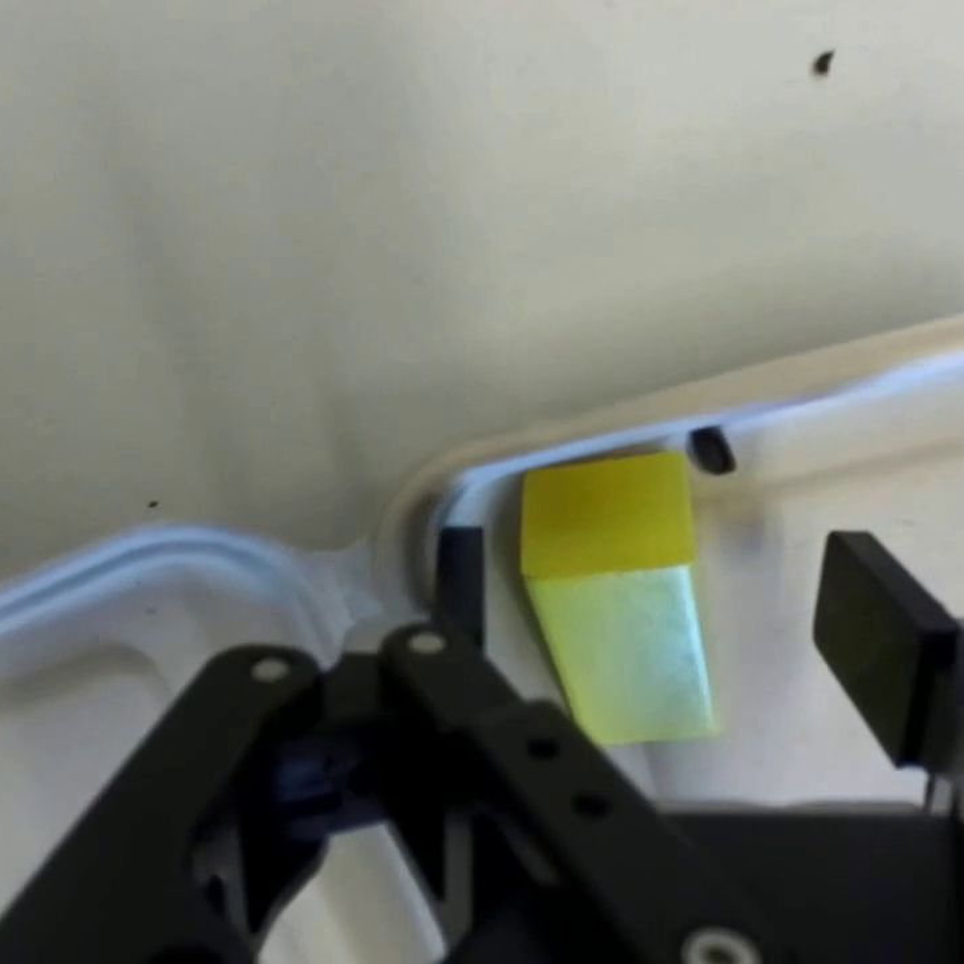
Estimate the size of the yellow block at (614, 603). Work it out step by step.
True size ≈ 5.4 cm
Opposite edges: (598, 463), (630, 742)
Size in pixels = √((630 − 598)² + (742 − 463)²) = 281 px
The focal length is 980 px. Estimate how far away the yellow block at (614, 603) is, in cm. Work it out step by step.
Depth = focal length × true size / size in pixels = 980 × 5.4 / 281 = 18.8 cm
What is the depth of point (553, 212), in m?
0.183
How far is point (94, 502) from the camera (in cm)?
21.5
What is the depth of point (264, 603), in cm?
19.5
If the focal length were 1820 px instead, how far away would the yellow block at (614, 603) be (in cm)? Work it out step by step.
Depth = focal length × true size / size in pixels = 1820 × 5.4 / 281 = 35.0 cm
